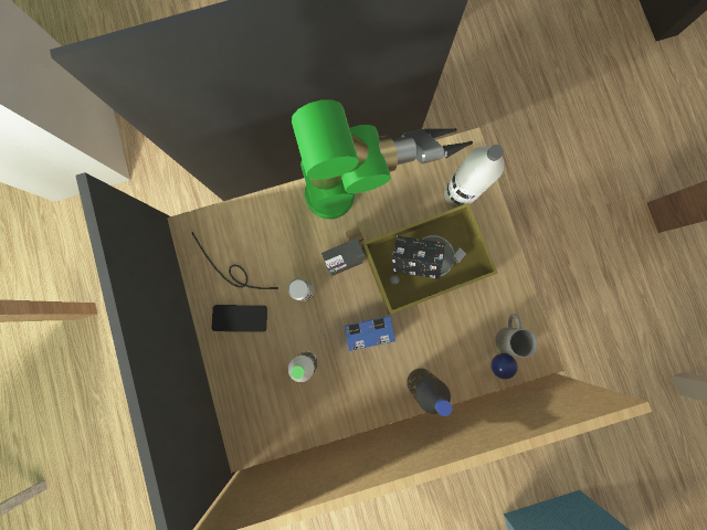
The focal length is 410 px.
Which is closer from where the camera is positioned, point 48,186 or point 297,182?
point 297,182

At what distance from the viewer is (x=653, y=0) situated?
2135 millimetres

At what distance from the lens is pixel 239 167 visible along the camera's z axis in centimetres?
165.2

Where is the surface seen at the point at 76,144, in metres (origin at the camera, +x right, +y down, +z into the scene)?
(-1.157, -0.506, 1.727)

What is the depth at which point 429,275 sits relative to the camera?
1073 mm

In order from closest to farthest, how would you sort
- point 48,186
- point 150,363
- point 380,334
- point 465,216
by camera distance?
point 150,363 → point 380,334 → point 465,216 → point 48,186

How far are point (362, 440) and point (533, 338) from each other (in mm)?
521

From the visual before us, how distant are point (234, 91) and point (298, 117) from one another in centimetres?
48.7

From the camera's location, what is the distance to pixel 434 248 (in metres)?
1.029

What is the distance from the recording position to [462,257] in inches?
43.54

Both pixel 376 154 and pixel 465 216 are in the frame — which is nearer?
pixel 376 154

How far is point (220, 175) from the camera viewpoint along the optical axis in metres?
1.672

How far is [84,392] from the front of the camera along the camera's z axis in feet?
6.590

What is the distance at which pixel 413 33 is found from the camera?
1.137 metres

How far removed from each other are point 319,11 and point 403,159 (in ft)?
1.303

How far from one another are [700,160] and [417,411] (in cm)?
211.7

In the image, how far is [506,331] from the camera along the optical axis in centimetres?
107.4

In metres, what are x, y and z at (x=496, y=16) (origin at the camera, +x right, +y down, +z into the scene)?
(0.768, -1.337, 2.216)

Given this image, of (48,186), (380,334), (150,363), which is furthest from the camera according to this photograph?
(48,186)

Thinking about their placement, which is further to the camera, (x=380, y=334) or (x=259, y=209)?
(x=259, y=209)

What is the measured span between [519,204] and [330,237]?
1.325 meters

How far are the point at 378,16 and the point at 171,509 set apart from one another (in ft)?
3.866

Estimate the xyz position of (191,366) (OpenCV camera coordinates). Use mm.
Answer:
(-410, 256, 1045)
